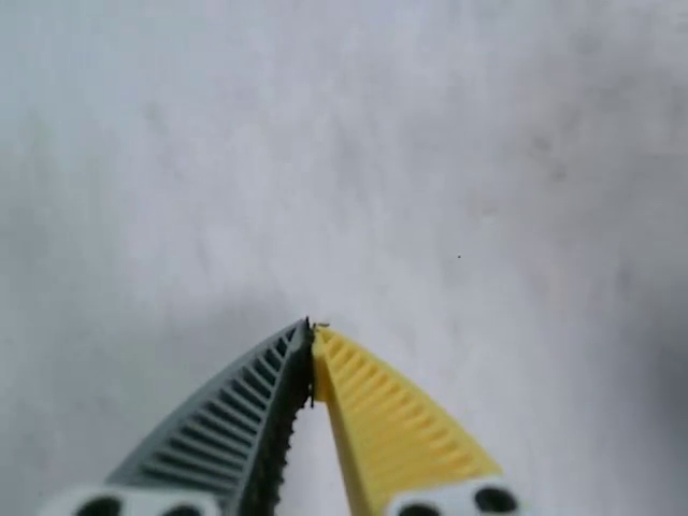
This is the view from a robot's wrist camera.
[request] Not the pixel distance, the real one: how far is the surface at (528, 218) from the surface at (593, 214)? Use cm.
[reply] Just about 2.0cm.
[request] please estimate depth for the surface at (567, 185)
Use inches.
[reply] Estimated at 5.9in.
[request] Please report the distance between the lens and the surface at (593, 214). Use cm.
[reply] The camera is 14.9cm from the surface at (593, 214).
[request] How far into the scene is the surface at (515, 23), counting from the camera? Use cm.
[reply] 16.2cm.
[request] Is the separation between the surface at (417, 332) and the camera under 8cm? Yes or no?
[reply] No
